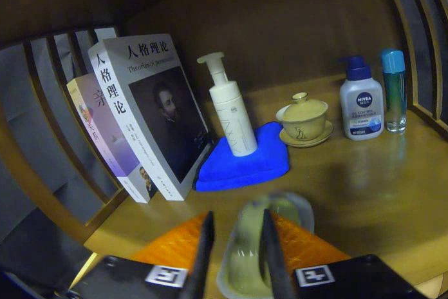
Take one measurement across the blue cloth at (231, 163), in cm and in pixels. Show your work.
Physical size ≈ 13.0 cm
Edges: (199, 174), (286, 146)
Apparent size = √((286 − 199)² + (174 − 146)²) = 91 px
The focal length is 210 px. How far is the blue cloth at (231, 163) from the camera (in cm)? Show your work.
Depth = focal length × physical size ÷ apparent size = 210 × 13.0 ÷ 91 = 30.0 cm
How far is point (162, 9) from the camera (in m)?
0.33
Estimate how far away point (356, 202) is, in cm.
18.5
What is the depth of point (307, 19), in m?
0.29
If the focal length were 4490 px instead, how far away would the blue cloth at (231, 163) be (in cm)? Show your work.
Depth = focal length × physical size ÷ apparent size = 4490 × 13.0 ÷ 91 = 641.4 cm
